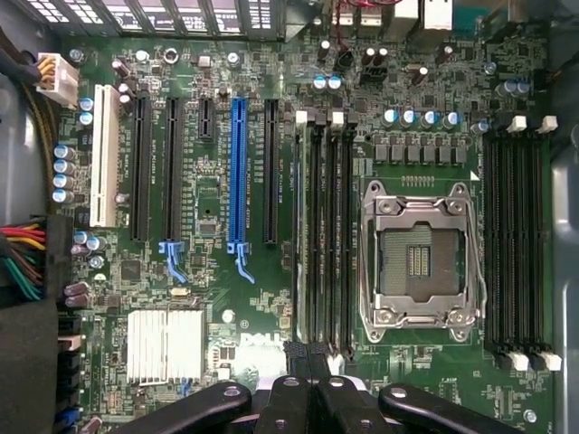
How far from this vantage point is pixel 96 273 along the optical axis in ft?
0.729

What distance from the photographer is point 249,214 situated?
0.227m

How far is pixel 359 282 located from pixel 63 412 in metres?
0.196

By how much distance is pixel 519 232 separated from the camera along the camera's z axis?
0.228 meters

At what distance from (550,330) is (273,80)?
24.2 cm

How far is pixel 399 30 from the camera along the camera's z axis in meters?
0.221

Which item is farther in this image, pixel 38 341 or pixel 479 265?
pixel 479 265

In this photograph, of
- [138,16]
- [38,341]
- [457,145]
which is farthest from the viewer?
[457,145]

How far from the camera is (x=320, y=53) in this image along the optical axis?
0.747 feet

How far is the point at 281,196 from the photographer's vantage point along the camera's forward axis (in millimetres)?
228

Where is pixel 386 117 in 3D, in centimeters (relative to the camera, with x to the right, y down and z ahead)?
(6.2, -6.6, 22.4)

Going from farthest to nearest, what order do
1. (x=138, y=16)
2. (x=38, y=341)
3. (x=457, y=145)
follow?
(x=457, y=145) > (x=138, y=16) > (x=38, y=341)

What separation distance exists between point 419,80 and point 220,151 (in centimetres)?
13.7

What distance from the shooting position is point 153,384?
0.220m

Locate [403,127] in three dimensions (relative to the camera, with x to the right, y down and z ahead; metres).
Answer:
(0.075, -0.061, 0.233)

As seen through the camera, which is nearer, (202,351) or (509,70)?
(202,351)

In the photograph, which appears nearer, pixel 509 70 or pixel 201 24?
pixel 201 24

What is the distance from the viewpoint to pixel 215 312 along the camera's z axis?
22.4 cm

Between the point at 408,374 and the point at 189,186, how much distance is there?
0.605 ft

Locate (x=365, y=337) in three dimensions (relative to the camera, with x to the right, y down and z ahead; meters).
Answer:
(0.049, 0.074, 0.226)

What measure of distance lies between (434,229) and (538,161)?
0.273 feet

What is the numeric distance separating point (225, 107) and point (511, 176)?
0.629 ft

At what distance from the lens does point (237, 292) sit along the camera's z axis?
0.225m
